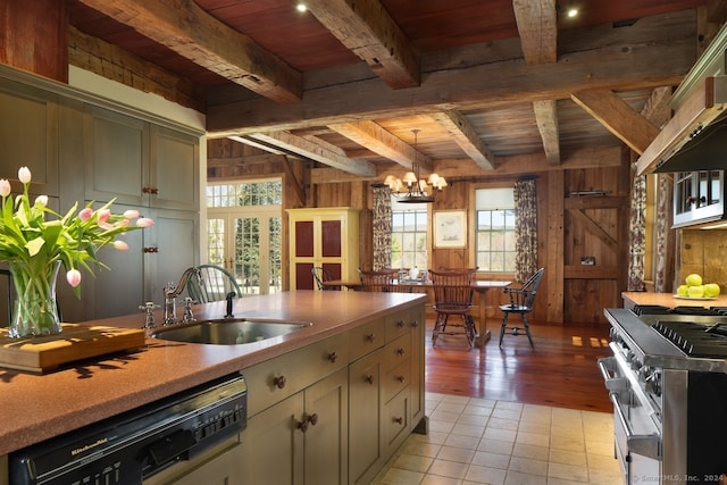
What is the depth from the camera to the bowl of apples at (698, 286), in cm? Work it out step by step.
Edge pixels: (676, 289), (720, 291)
Physical span across the line of sight ≈ 25.9 cm
Span in the image = √((720 − 676)² + (291 − 289)²) = 44 px
Focal length ≈ 480 px
Distance = focal length × physical span / span in the image = 480 × 25.9 / 44 = 282.5 cm
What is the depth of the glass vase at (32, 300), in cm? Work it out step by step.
Edge pixels: (21, 266), (21, 338)
Physical span across the line of sight ≈ 19.6 cm
Span in the image = 338 − 266 = 72 px
Distance = focal length × physical span / span in the image = 480 × 19.6 / 72 = 130.7 cm
